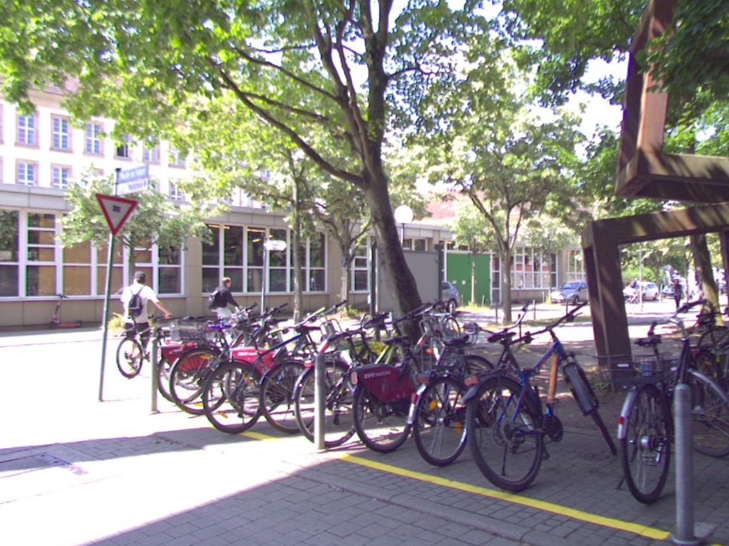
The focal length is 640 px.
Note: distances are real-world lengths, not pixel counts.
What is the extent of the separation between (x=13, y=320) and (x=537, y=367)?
63.8ft

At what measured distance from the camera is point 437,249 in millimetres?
14116

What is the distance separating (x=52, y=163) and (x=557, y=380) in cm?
6191

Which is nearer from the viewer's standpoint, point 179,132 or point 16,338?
point 179,132

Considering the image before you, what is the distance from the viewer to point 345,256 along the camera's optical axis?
28857mm

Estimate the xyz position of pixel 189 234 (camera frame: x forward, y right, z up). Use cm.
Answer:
(2295, -597, 129)

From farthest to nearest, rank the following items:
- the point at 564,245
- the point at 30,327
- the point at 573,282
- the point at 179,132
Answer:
the point at 573,282
the point at 564,245
the point at 30,327
the point at 179,132

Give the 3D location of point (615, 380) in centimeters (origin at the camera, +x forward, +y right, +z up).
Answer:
(825, 333, -138)

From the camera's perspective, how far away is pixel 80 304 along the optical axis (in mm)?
24735

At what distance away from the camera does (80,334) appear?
23667 millimetres

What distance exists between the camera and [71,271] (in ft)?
81.4

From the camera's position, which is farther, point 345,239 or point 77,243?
point 345,239

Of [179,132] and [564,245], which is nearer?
[179,132]

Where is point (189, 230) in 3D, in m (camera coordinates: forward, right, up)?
(23.28, -6.03, 1.45)

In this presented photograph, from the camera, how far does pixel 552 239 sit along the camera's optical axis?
41.1 metres

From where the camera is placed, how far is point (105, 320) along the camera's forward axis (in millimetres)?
25429

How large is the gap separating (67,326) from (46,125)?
4365 cm

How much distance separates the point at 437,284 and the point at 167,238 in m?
11.9

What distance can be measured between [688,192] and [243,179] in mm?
10079

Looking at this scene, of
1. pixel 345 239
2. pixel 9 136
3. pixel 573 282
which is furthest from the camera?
pixel 9 136

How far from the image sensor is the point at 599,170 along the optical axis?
46.7ft

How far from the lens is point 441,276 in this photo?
14.1 m

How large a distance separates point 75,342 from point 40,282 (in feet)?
14.3
